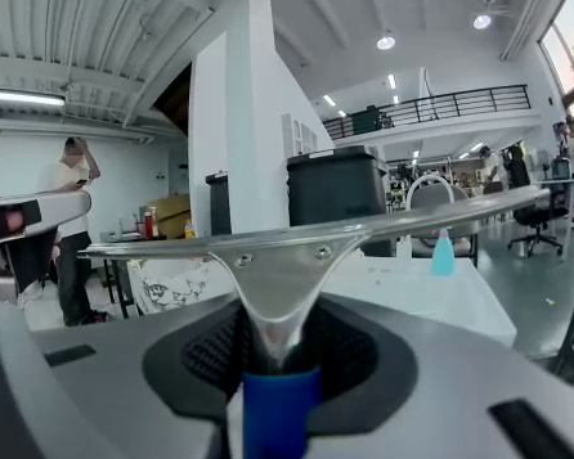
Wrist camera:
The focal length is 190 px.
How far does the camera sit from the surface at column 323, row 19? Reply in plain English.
The distance between the lens and the surface at column 323, row 19 is 119.1 inches.
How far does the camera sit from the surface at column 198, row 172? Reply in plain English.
The distance between the lens and the surface at column 198, row 172 is 60.6 inches.
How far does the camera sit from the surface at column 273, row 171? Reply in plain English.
The distance between the lens and the surface at column 273, row 171 is 36.7 inches.
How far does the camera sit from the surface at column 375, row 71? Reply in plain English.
The distance between the lens and the surface at column 375, row 71 is 162.6 inches.
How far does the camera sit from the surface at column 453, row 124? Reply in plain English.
The distance between the lens and the surface at column 453, row 124 is 146.6 inches.
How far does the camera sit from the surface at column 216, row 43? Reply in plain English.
The distance between the lens and the surface at column 216, row 43 is 50.1 inches.
